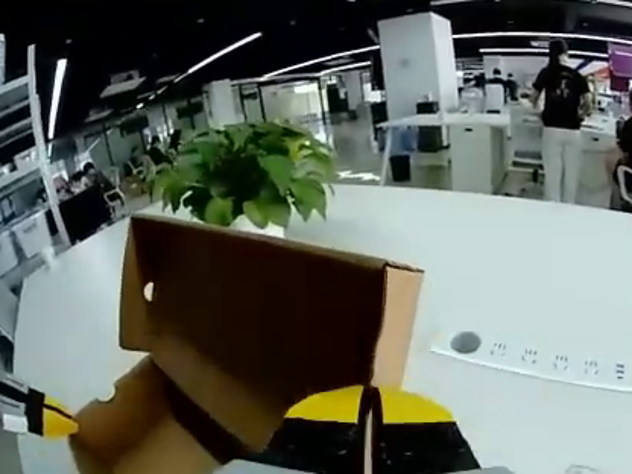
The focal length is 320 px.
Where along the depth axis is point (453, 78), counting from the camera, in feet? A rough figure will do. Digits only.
16

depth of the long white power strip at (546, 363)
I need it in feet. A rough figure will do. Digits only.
1

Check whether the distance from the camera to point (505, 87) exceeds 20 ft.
no

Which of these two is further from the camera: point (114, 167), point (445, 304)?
point (114, 167)

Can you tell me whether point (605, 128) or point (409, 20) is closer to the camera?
point (605, 128)

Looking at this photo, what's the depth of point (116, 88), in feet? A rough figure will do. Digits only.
15

